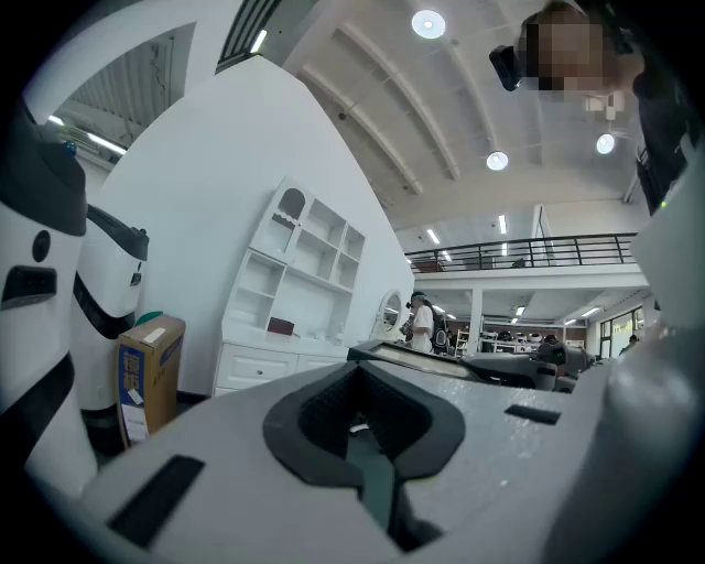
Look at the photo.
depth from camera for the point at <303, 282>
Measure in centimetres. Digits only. 154.9
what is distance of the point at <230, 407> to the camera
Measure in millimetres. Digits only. 51
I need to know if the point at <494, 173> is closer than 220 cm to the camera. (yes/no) No
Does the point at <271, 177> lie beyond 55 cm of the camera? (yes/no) Yes
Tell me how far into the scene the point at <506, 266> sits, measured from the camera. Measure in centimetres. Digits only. 326.7
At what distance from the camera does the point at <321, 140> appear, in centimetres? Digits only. 159.8
